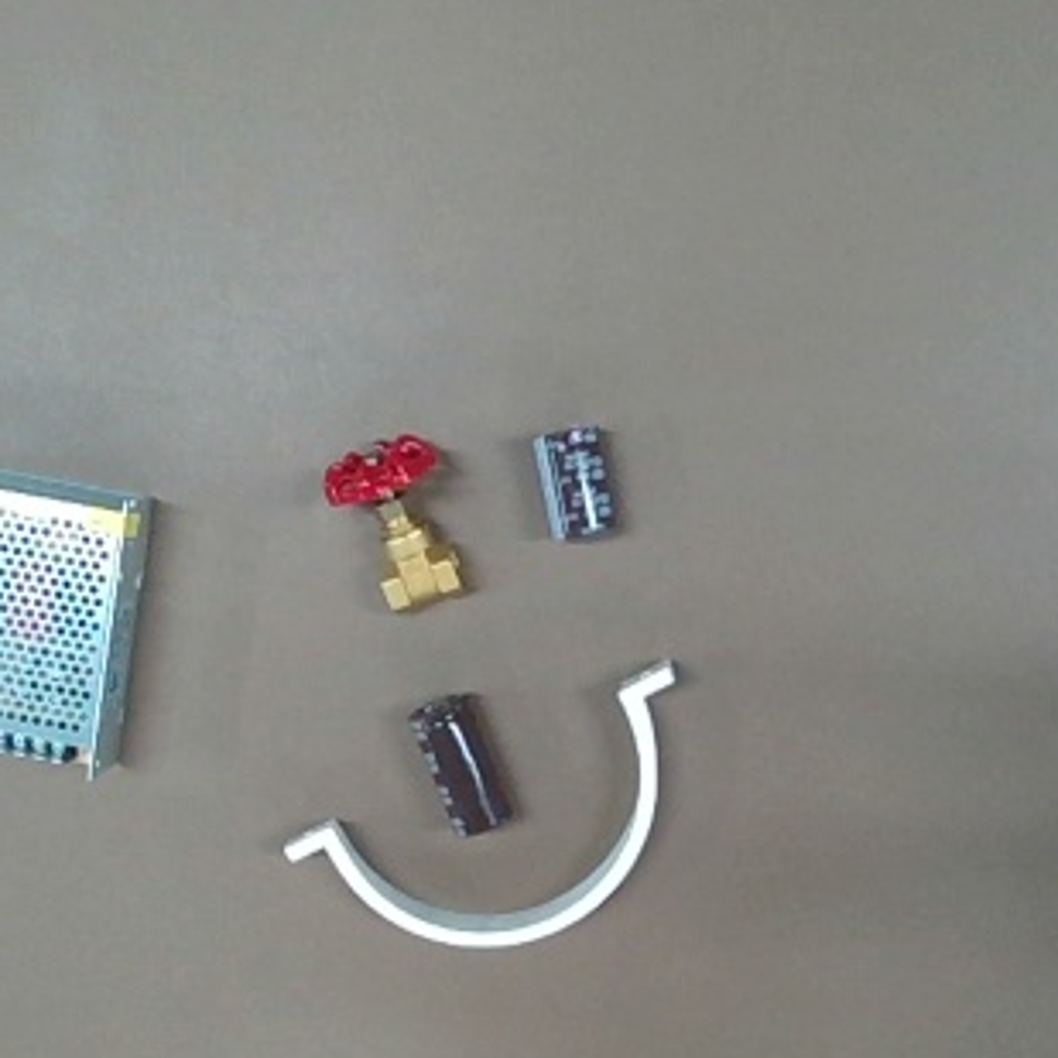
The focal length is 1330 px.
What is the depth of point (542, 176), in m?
0.59
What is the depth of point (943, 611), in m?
0.61
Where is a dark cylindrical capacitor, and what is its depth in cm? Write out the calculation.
Position in the image: (460, 758)
Endpoints: (440, 701), (483, 831)
Span in the image = √((483 - 440)² + (831 - 701)²) = 137 px
Actual span ≈ 6.4 cm
Distance = focal length · actual span / span in the image = 1330 · 6.4 / 137 = 62.1 cm
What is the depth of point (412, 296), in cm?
59.7
